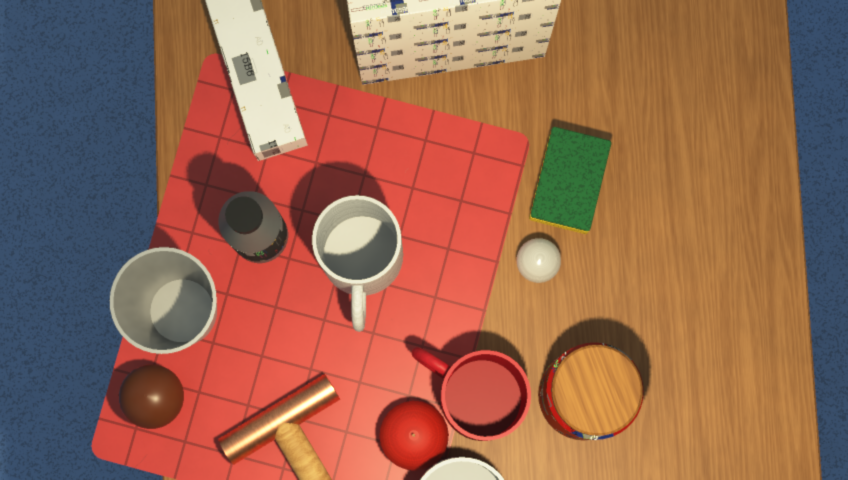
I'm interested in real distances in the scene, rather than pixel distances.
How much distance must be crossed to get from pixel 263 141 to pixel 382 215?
129mm

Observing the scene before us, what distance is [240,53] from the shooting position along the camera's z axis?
4.684 feet

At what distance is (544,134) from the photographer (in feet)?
4.777

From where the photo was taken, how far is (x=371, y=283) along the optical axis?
1349 mm

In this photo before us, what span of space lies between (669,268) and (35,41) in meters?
1.272

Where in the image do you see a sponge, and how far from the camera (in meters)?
(570, 180), 1.425 meters

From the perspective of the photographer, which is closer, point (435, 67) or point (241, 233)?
point (241, 233)

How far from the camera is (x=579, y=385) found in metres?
1.296

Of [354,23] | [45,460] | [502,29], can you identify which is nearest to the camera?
[354,23]

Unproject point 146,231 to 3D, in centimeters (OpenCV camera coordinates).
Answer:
(-40.8, -1.2, 233.4)

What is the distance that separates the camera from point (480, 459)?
1.418 m

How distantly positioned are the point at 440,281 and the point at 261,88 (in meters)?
0.237

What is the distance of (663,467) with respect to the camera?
1416 mm

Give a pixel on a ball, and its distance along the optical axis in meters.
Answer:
[538, 260], 1.401 meters

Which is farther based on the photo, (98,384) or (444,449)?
(98,384)

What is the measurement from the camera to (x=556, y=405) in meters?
1.295

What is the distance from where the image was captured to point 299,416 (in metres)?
1.399

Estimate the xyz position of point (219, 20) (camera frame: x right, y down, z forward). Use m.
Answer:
(-0.184, -0.198, 1.432)

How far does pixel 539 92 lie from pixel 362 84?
16.3 cm
